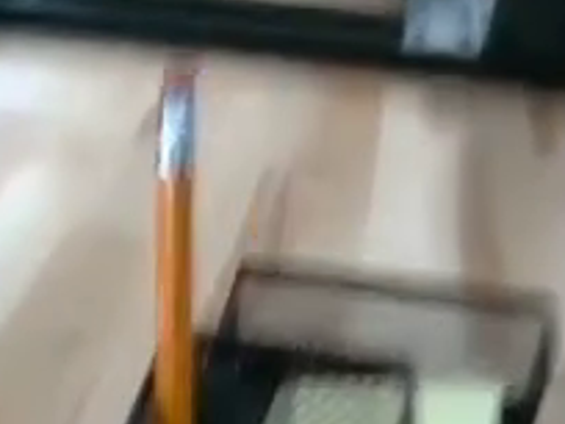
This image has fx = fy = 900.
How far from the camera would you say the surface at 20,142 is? 0.478m
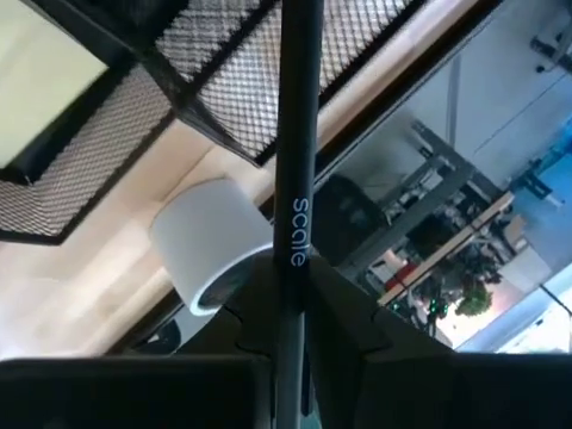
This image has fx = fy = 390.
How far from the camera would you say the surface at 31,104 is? 0.162m
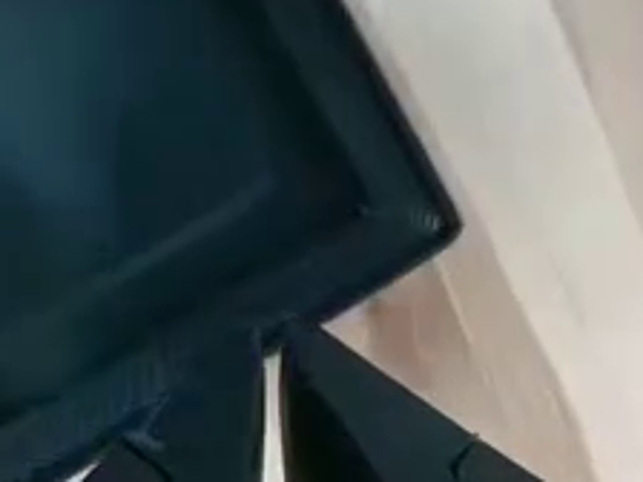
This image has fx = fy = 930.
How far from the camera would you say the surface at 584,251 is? 0.206m
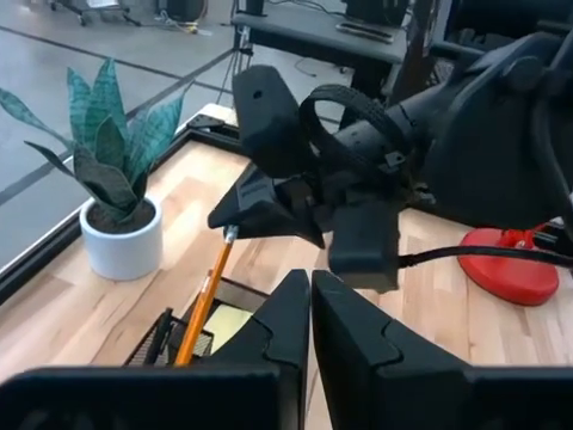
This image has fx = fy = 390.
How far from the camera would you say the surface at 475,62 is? 0.198m
